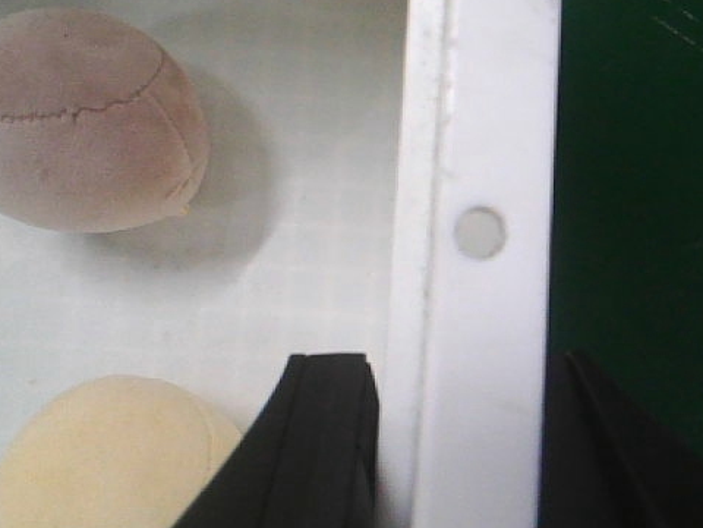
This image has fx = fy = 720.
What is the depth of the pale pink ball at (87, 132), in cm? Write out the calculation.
Physical size ≈ 7.5 cm
Endpoints: (87, 12), (87, 232)
Apparent size = 232 - 12 = 220 px
Depth = focal length × physical size / apparent size = 720 × 7.5 / 220 = 24.5 cm
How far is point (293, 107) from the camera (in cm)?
31.1
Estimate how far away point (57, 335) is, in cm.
29.5
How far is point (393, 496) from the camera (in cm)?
9.2
